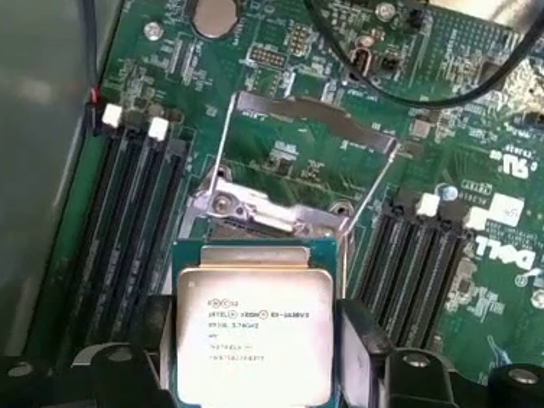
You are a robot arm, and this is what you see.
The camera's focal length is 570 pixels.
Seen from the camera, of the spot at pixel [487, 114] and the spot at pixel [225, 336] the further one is the spot at pixel [487, 114].
